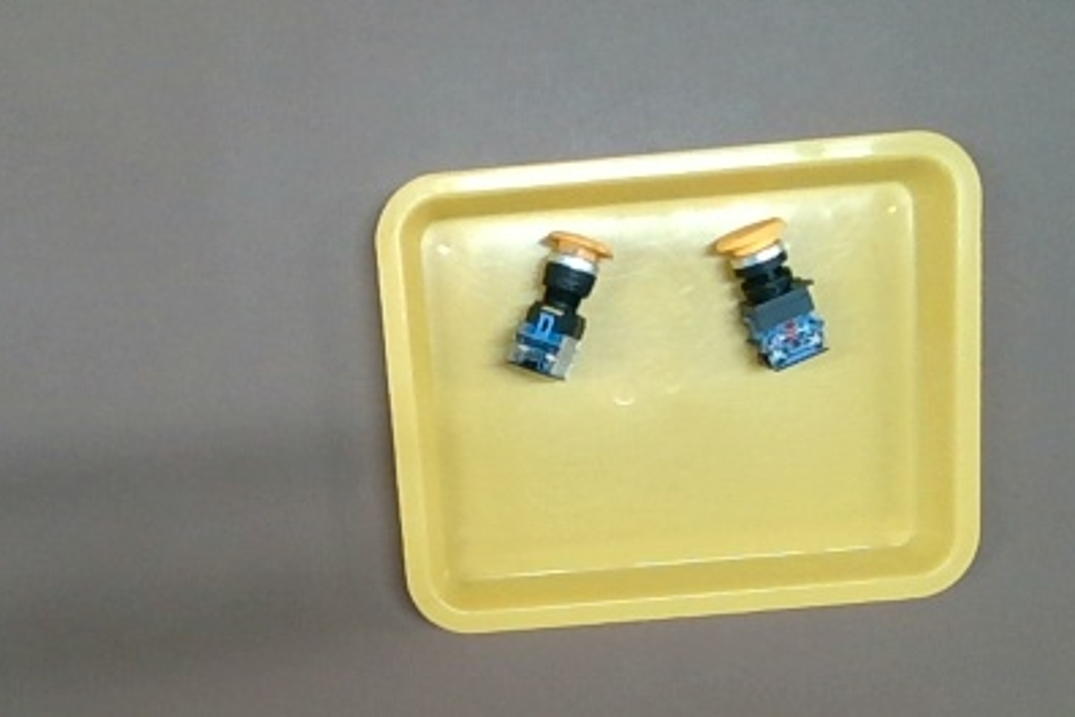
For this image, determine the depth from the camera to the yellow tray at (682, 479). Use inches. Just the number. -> 24.6
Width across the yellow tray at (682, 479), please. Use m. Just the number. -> 0.330
